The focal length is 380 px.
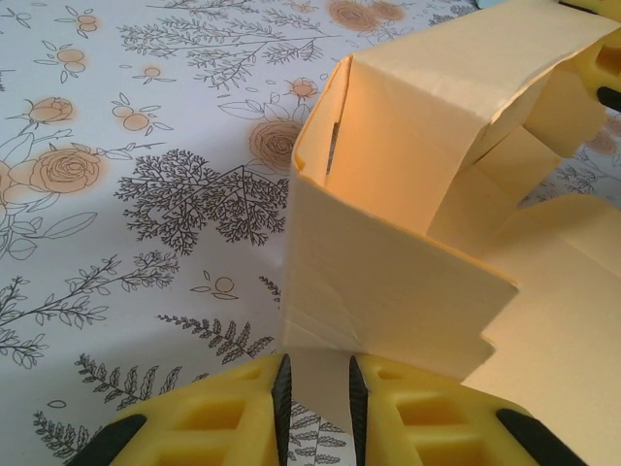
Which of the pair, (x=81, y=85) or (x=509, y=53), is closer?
(x=509, y=53)

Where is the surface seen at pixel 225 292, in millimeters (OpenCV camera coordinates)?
(-37, 25, 157)

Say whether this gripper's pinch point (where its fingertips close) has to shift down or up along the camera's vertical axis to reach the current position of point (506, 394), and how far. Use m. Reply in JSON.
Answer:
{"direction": "down", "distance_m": 0.034}

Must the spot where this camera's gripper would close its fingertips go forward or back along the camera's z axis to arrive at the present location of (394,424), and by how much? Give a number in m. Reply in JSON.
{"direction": "back", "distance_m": 0.033}

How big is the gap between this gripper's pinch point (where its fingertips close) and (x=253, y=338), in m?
0.062

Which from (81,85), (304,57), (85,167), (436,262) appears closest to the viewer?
(436,262)

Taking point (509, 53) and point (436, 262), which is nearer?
point (436, 262)

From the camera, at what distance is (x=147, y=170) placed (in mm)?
180

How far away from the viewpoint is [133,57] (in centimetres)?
22.0

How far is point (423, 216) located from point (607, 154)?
283 mm

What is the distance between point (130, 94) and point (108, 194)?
0.068m

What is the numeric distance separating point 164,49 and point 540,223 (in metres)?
0.250

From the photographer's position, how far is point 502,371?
6.43 inches

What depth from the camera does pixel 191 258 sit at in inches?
6.35

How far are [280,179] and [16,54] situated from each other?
0.155 m

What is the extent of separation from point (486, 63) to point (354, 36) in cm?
23.0

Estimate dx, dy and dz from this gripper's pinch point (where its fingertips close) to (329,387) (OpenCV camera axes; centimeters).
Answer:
(0.3, 1.2, 2.1)

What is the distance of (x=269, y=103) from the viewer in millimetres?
227

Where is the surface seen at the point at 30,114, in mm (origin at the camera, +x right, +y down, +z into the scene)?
(-137, -58, 181)

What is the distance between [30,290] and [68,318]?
1.8cm

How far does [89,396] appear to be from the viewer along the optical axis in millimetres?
125

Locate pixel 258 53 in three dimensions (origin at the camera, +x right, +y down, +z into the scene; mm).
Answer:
(-37, -120, 252)

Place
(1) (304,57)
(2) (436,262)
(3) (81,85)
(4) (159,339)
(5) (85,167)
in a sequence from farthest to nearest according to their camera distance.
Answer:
(1) (304,57), (3) (81,85), (5) (85,167), (4) (159,339), (2) (436,262)

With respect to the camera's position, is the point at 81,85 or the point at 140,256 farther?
the point at 81,85

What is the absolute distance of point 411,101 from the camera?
0.089m

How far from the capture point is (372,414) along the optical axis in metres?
0.069

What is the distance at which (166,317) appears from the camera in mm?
146
